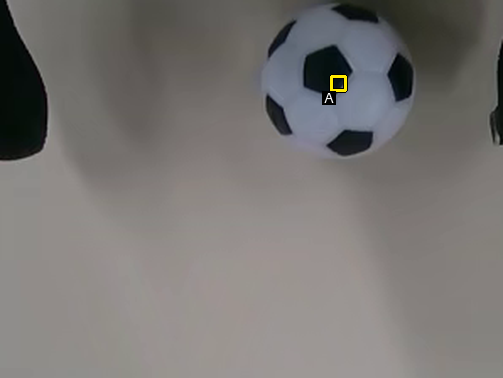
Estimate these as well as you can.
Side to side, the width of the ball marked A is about 2 centimetres.
